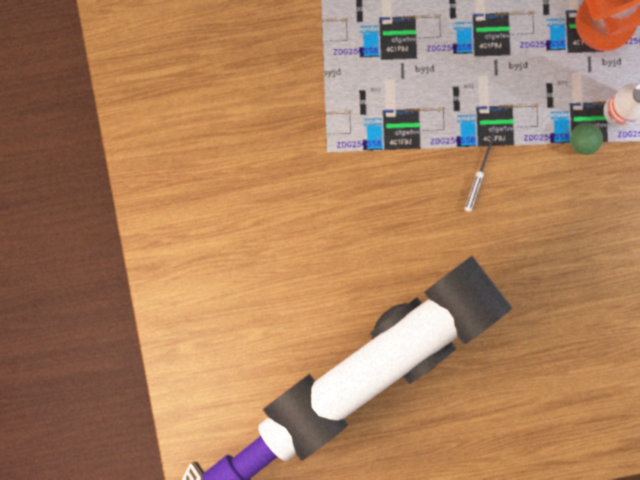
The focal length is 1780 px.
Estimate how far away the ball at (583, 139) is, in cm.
305.9
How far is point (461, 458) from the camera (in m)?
3.126
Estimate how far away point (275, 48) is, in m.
3.168
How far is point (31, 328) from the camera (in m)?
3.907
